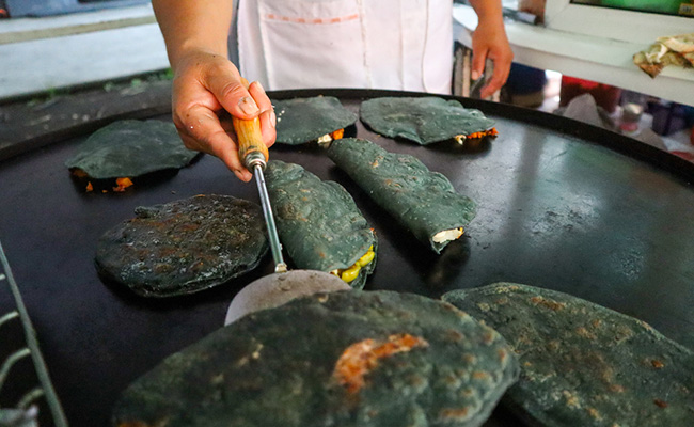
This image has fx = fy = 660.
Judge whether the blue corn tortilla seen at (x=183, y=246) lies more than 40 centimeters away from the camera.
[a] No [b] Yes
b

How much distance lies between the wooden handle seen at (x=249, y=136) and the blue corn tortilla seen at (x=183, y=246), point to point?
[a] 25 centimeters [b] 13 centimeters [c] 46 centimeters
b

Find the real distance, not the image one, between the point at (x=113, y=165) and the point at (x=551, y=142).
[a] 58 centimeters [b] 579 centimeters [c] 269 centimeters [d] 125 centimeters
a

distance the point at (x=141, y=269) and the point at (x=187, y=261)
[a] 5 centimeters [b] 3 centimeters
a

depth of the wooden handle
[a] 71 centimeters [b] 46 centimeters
a

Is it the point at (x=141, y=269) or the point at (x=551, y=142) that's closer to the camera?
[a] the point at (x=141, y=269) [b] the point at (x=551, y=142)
a

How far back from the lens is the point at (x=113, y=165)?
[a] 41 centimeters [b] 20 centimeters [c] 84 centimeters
c

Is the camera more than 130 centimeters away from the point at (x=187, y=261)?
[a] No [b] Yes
a

